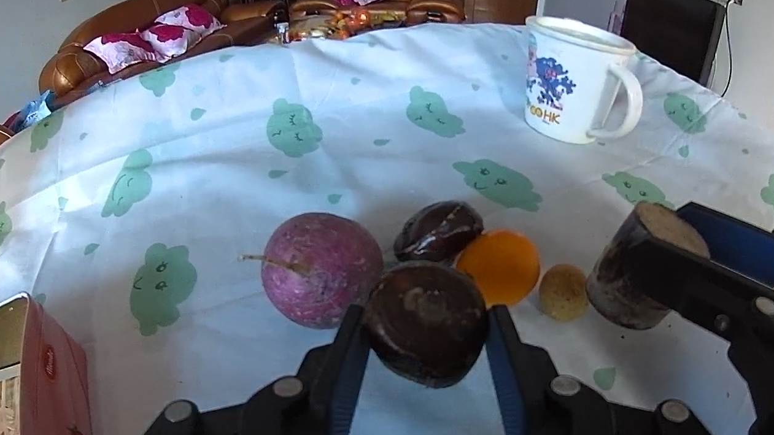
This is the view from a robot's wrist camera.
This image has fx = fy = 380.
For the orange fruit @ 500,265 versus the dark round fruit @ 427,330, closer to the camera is the dark round fruit.
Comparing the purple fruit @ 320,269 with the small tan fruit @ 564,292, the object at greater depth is the small tan fruit.
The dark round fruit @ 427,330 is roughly 1.5 inches across.
